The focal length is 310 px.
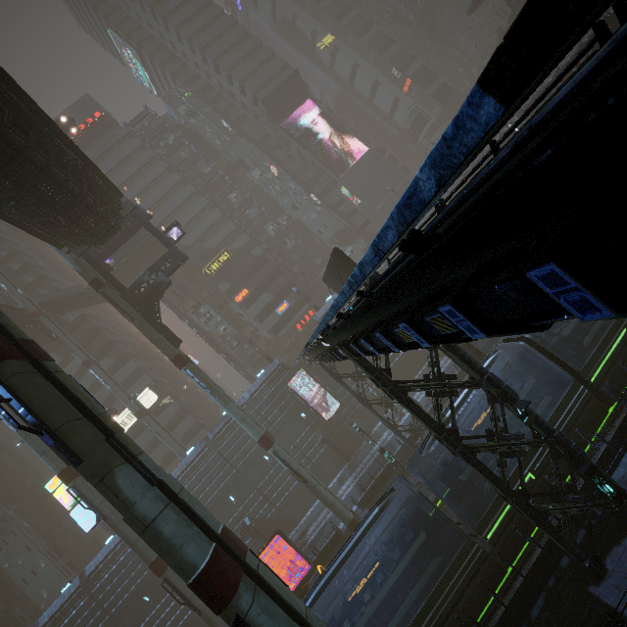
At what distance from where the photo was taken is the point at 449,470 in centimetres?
1477

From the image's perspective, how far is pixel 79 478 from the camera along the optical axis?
73.5 ft

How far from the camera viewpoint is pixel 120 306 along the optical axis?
2434cm

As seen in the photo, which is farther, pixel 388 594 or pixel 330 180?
pixel 330 180

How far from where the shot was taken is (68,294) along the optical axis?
41500mm

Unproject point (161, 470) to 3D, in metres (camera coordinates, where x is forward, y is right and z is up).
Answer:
(10.23, -4.97, -5.13)

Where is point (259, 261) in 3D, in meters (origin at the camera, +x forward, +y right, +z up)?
(49.31, -8.55, 8.24)

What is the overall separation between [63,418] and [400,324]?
9549 millimetres

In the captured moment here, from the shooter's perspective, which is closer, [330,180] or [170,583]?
[170,583]

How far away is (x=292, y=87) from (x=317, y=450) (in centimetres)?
5794

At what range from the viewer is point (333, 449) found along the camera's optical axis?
35531 millimetres

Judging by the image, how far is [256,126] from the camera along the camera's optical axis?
190 feet

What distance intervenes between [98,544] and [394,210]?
73217 mm

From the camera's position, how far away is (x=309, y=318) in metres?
50.8

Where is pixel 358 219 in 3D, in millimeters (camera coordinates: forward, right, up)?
(56281, 8002, 16796)

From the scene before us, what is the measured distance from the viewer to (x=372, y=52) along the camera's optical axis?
6625 centimetres

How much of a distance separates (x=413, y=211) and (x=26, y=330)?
182 feet

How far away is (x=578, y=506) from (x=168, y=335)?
25908mm

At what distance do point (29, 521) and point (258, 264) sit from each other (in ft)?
168

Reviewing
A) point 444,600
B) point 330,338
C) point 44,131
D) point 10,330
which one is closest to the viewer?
point 330,338

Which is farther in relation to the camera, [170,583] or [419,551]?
[170,583]

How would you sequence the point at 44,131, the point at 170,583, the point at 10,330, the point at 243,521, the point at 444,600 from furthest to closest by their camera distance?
the point at 243,521, the point at 170,583, the point at 44,131, the point at 444,600, the point at 10,330

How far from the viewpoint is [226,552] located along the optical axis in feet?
30.1
